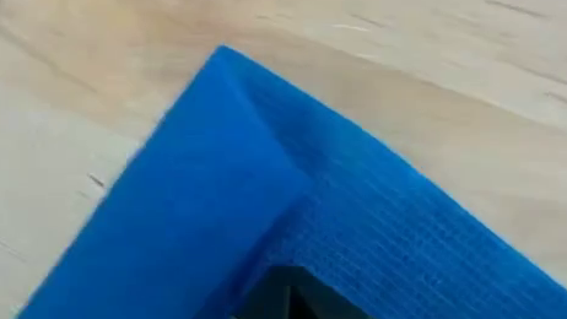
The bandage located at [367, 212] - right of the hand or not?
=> yes
